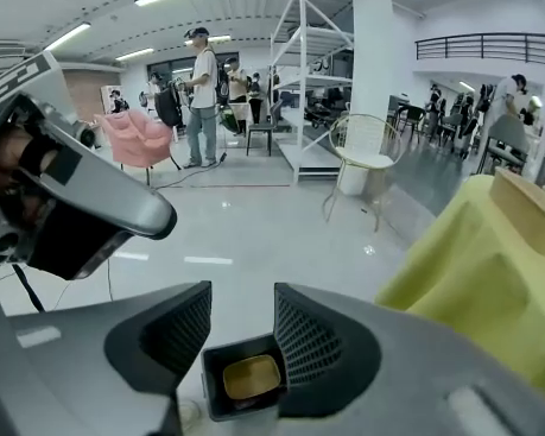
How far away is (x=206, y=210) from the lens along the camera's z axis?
1.406 meters

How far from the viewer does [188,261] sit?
996 millimetres

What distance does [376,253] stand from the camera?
3.670 feet

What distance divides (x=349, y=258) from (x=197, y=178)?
5.499ft

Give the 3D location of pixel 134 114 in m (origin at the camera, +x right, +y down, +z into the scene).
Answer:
(-1.630, -1.227, 1.543)

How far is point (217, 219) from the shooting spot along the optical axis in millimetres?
1332

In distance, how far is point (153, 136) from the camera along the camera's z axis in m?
1.595

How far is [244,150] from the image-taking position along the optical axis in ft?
9.024

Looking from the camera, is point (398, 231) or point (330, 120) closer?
point (398, 231)

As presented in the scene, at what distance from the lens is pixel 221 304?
822 mm

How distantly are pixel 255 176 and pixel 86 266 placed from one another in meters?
1.946

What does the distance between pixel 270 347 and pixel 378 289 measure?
707 mm

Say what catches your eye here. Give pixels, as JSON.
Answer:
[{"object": "bin", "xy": [214, 385]}, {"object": "container", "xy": [252, 378]}]

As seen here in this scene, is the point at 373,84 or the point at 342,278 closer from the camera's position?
the point at 342,278

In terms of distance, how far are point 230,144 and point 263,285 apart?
8.956 ft

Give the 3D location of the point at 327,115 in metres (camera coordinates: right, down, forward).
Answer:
(0.544, -0.943, 1.529)

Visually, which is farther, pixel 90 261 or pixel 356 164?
pixel 356 164

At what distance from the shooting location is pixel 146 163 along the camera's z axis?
147.2cm
